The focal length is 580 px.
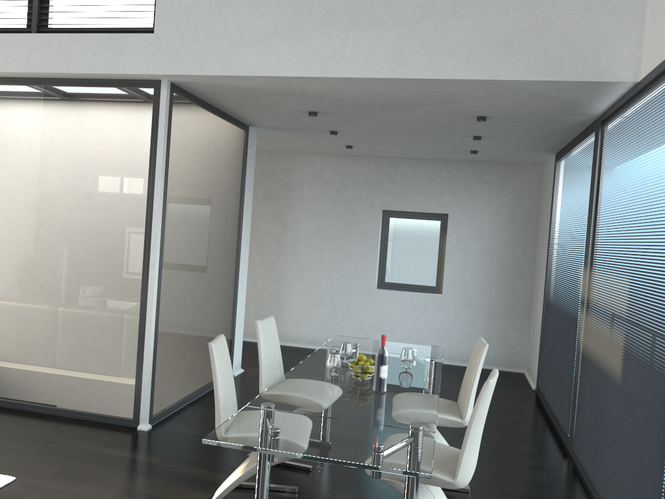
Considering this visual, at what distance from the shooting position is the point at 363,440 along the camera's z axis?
2497 mm

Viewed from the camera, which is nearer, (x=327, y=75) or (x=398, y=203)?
(x=327, y=75)

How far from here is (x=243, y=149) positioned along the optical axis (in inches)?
238

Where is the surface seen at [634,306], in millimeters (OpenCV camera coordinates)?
(1737, 327, 3316)

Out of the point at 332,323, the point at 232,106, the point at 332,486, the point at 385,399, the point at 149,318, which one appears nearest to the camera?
the point at 385,399

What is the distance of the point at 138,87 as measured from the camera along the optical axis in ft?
14.6

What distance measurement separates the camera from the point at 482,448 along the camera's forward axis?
15.1 ft

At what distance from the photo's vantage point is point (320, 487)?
145 inches

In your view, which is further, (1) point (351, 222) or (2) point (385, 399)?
(1) point (351, 222)

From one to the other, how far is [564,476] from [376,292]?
158 inches

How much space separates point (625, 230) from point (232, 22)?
3.01 metres

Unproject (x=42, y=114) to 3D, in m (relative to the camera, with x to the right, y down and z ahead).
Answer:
(-2.33, -1.09, 4.63)

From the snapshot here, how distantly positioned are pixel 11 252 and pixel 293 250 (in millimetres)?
3973

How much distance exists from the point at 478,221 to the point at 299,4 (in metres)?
4.36

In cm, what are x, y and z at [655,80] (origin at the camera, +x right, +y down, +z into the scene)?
(187, -98, 334)

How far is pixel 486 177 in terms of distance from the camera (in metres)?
7.54

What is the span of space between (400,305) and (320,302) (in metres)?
1.11

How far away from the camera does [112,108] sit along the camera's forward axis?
4503 mm

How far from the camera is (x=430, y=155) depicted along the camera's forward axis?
24.0 ft

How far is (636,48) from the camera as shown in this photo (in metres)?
3.58

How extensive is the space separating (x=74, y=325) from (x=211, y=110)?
218cm

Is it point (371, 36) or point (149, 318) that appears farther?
point (149, 318)

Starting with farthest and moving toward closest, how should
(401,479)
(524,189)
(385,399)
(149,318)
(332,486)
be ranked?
(524,189), (149,318), (332,486), (385,399), (401,479)
